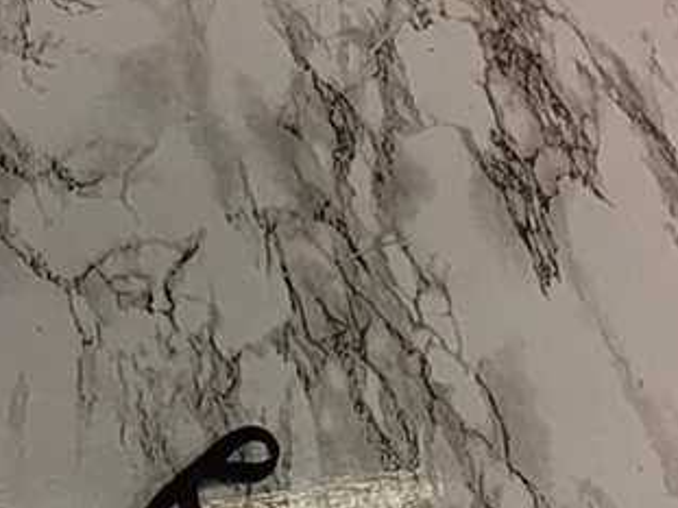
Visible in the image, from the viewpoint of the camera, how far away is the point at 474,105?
306 millimetres

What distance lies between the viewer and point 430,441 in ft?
0.820

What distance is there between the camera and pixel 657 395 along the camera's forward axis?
0.285 meters

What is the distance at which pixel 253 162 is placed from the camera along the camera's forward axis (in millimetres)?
267

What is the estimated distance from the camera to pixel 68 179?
245mm

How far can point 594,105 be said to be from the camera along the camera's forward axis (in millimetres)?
328

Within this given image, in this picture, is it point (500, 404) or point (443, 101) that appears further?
point (443, 101)

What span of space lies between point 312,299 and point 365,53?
108mm

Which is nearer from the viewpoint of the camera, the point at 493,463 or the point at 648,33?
the point at 493,463

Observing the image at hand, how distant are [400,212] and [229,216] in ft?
0.207

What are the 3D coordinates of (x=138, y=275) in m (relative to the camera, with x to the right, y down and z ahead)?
(-0.066, 0.007, 0.240)

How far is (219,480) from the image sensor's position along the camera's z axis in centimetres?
22.5

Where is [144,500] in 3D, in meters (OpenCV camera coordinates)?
(-0.059, 0.075, 0.216)

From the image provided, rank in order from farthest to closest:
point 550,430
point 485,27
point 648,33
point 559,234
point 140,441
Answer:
point 648,33 → point 485,27 → point 559,234 → point 550,430 → point 140,441

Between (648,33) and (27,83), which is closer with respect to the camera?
(27,83)

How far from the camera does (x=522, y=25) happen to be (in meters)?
0.332

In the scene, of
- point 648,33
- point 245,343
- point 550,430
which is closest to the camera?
point 245,343

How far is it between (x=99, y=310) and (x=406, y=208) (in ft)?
0.384

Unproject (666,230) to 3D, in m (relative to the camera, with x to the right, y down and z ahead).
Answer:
(0.146, -0.013, 0.316)

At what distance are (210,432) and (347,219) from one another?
91 millimetres

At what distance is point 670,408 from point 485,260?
0.330 ft

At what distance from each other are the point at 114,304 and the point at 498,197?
0.498 feet

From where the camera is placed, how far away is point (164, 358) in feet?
0.766
